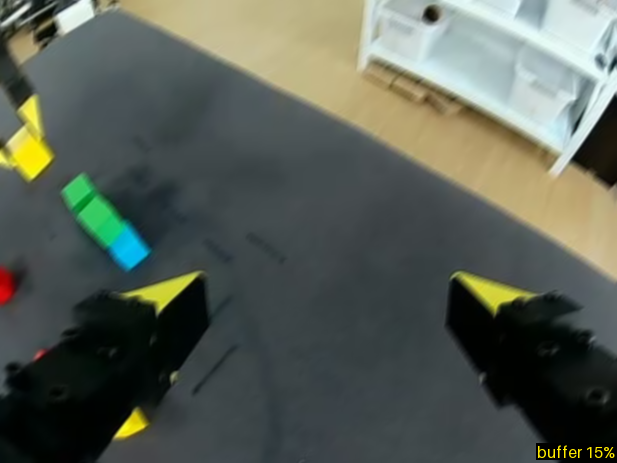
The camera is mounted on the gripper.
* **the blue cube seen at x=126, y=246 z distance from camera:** 28.5 centimetres
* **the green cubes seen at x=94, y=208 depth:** 26.5 centimetres
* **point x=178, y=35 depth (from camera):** 172.1 centimetres
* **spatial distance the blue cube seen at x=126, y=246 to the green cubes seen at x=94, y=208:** 4.6 centimetres
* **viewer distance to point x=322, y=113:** 39.9 centimetres
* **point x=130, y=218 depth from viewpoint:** 33.0 centimetres
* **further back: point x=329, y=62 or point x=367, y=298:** point x=329, y=62
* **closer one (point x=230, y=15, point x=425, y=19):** point x=425, y=19
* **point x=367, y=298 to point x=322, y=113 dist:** 23.6 centimetres
